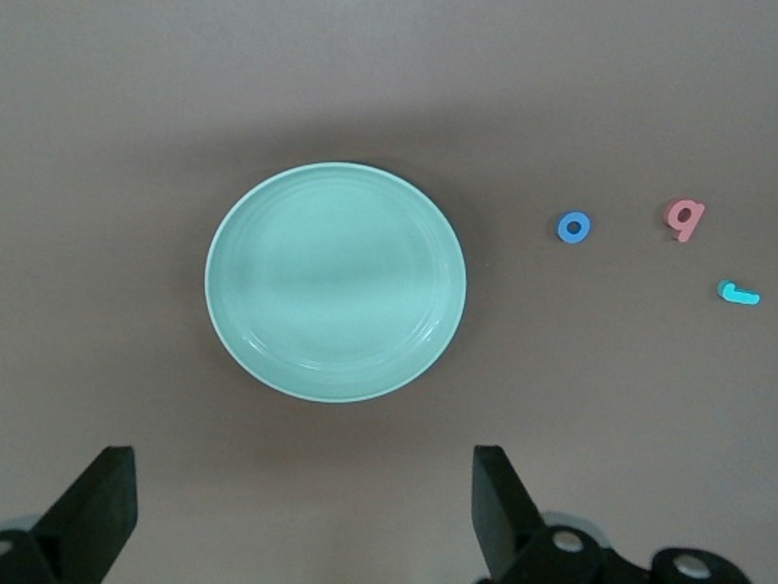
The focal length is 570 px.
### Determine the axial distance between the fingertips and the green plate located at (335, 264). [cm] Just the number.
28.8

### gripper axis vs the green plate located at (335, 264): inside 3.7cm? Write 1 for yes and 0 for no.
1

